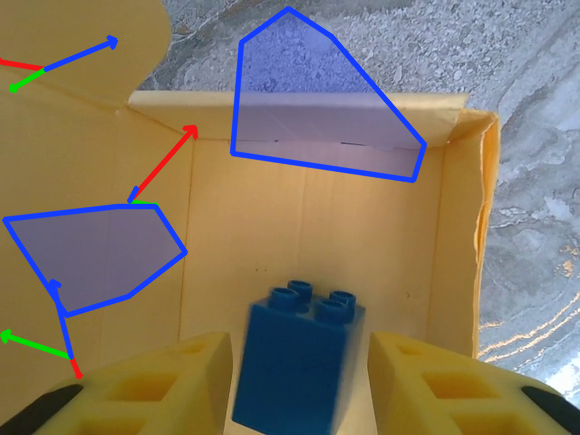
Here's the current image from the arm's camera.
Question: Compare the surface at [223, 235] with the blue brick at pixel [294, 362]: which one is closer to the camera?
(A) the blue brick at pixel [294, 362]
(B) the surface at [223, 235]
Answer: (A) the blue brick at pixel [294, 362]

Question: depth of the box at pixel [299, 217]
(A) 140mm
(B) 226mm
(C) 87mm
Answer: (A) 140mm

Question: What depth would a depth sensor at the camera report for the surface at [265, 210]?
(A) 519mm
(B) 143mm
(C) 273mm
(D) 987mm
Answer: (B) 143mm

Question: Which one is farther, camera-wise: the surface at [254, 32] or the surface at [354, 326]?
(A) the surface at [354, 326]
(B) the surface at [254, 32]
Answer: (B) the surface at [254, 32]

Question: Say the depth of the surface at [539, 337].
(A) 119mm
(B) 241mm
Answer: (A) 119mm

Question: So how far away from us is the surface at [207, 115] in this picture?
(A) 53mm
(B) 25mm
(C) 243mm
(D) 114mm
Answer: (D) 114mm

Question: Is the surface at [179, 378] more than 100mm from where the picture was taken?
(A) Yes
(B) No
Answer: (B) No

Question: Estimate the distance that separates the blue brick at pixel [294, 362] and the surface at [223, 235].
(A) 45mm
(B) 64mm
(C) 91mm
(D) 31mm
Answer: (B) 64mm

